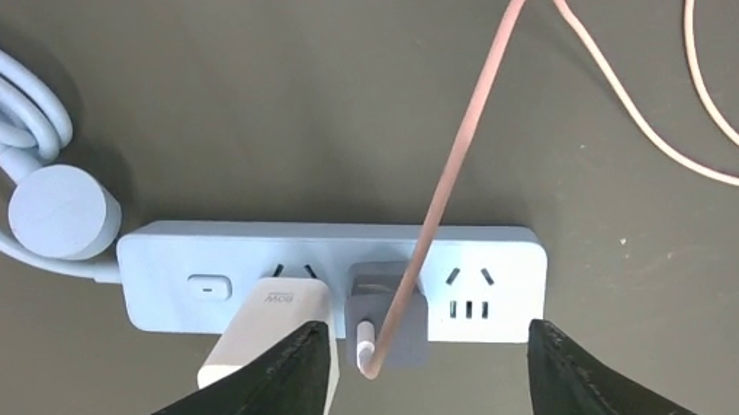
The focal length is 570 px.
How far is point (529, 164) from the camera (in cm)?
23.4
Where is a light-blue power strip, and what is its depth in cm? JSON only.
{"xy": [497, 295], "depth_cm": 22.5}
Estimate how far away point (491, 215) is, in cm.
24.1
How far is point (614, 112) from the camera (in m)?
0.225
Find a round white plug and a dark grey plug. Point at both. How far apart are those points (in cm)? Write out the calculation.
Round white plug: pixel (58, 215), depth: about 21.7 cm
Dark grey plug: pixel (411, 333), depth: about 19.5 cm
Difference across the image: about 14.3 cm
Depth difference = 21.7 - 19.5 = 2.2 cm
Straight-line distance = sqrt(difference across the image^2 + depth difference^2) = sqrt(14.3^2 + 2.2^2) = 14.5 cm
